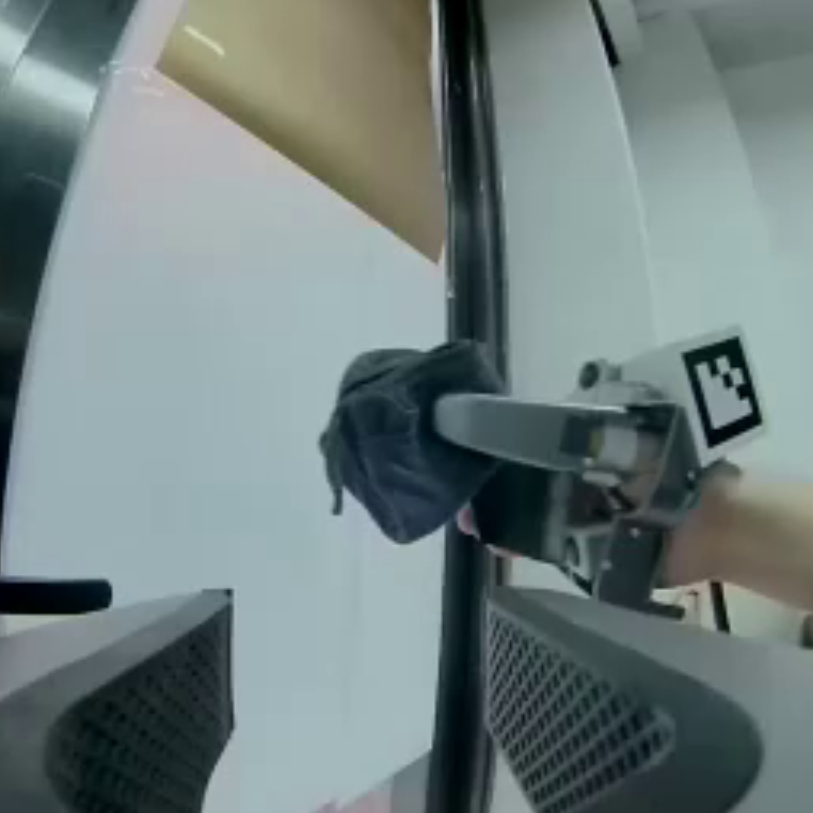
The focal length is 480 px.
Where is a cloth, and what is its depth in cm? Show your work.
Pixel: (408, 443)
Opposite edges: (409, 350), (409, 542)
Apparent size = 542 - 350 = 192 px
Actual size: about 9.9 cm
Distance = focal length * actual size / apparent size = 480 * 9.9 / 192 = 24.8 cm
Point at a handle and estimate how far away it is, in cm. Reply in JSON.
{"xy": [17, 590], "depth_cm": 23.2}
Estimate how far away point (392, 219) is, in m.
0.694
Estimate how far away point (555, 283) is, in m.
0.832
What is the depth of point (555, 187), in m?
0.865
